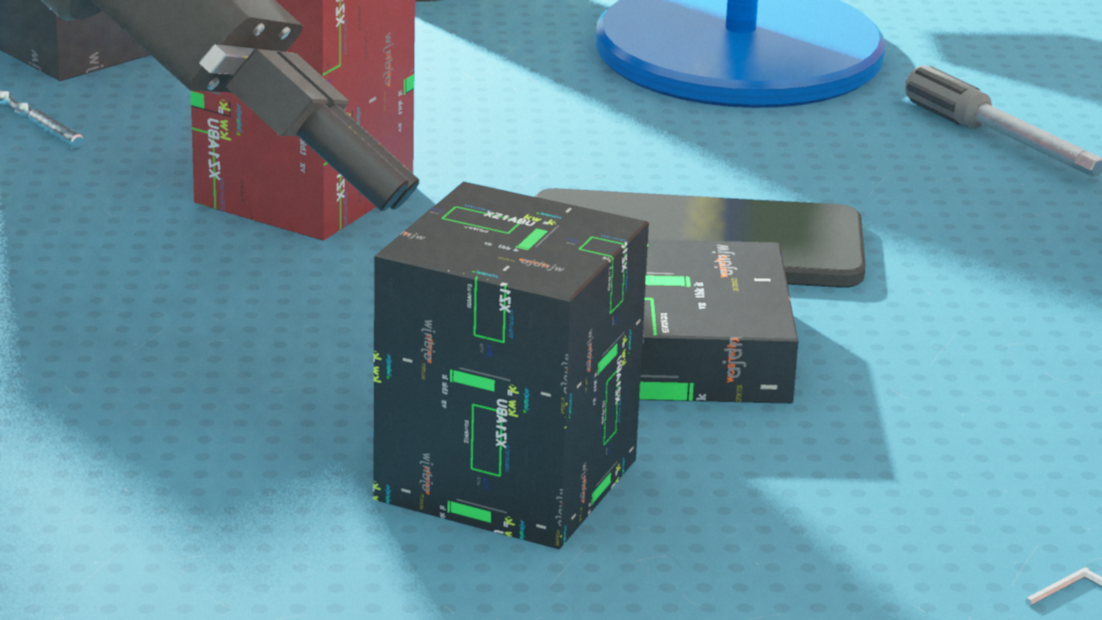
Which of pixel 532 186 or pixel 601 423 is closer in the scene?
pixel 601 423

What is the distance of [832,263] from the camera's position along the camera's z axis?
1.147m

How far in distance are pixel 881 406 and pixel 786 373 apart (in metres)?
0.040

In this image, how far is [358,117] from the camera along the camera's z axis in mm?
1167

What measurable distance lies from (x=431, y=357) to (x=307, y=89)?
0.109 m

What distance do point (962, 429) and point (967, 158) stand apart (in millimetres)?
258

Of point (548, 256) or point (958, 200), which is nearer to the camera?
point (548, 256)

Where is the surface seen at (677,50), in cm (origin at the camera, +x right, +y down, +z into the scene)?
(6.2, -12.7, 134.0)

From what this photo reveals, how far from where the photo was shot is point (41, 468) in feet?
3.262

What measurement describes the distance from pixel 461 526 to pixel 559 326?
94 mm

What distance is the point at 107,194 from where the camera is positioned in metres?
1.204

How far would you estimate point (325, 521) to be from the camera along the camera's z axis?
3.176ft

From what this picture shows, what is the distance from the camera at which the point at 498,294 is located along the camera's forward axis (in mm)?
922

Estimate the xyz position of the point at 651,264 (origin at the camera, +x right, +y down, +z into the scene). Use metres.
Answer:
(0.040, -0.018, 1.095)

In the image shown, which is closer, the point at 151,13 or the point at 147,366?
the point at 151,13

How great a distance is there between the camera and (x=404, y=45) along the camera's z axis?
3.888 feet

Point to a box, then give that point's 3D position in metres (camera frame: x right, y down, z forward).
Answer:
(717, 324), at (0.064, 0.005, 1.051)

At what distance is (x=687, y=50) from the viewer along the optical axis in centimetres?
134.1
